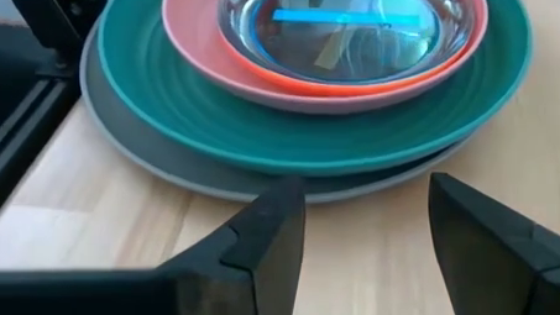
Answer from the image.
### Scanning sideways across the image, starting from which edge, left or right, would the large opaque dark green plate at (182,93) turn up sooner?
left

### If the image were rotated a full 360 degrees, which side would the large opaque dark green plate at (182,93) be on, right or left?
left

